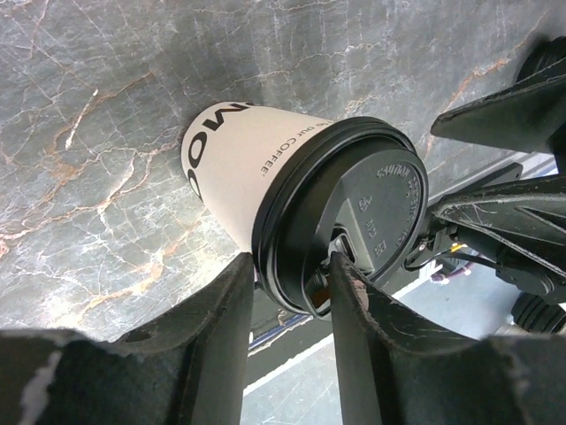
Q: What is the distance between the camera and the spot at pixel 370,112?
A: ~29.3 cm
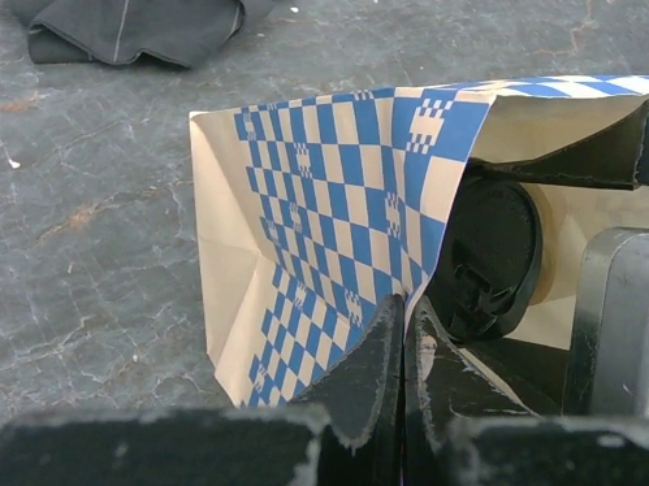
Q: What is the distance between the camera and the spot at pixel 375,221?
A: ~16.1 cm
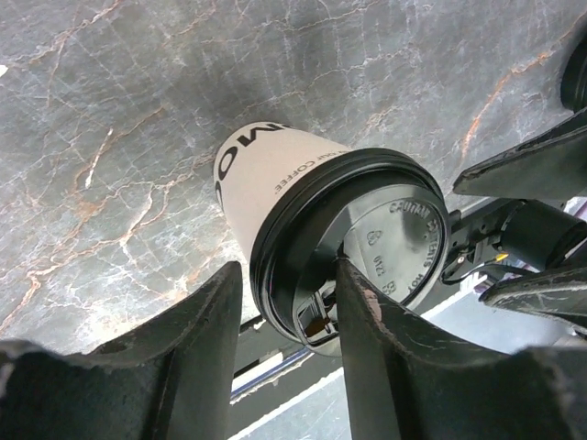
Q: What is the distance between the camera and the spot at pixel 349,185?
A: ~13.8 cm
